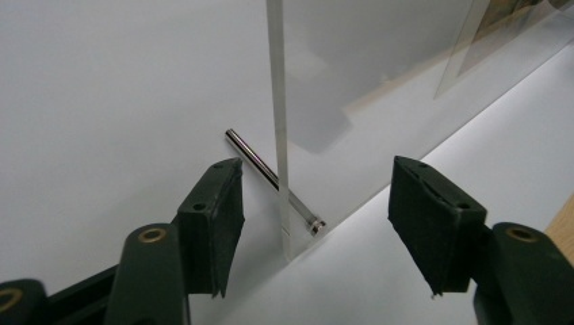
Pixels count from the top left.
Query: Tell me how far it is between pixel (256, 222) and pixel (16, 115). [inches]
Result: 5.0in
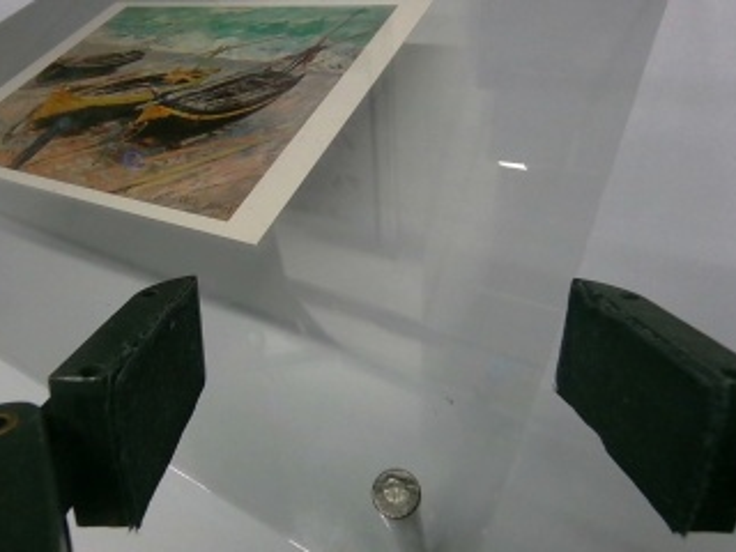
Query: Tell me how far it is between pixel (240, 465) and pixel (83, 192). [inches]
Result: 3.9in
